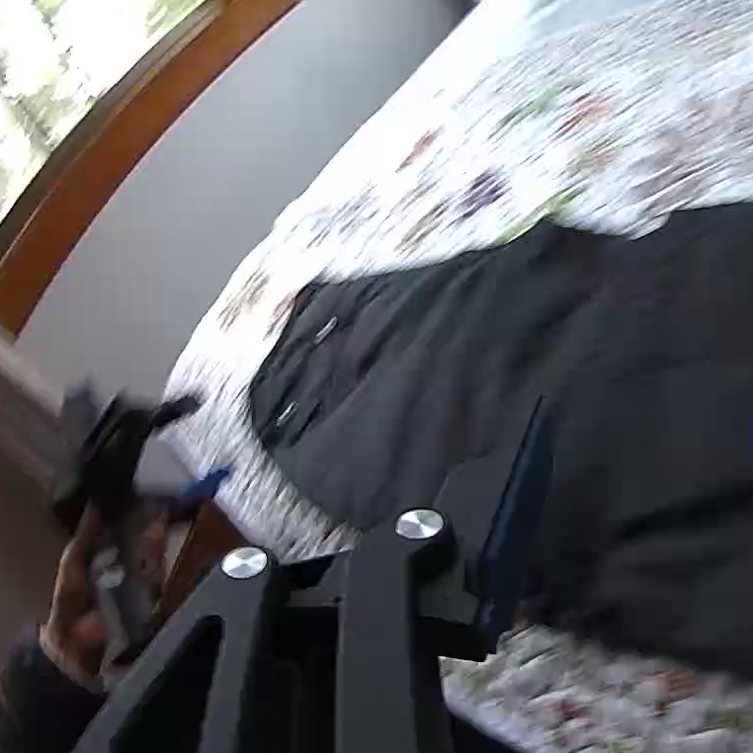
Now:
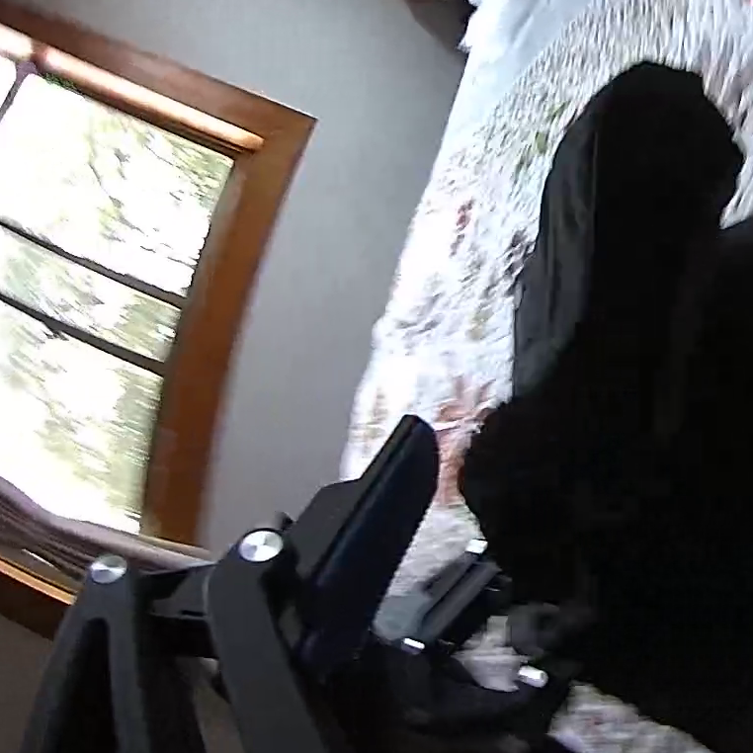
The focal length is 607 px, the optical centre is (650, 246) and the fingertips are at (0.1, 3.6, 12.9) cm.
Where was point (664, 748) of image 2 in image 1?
[530, 682]
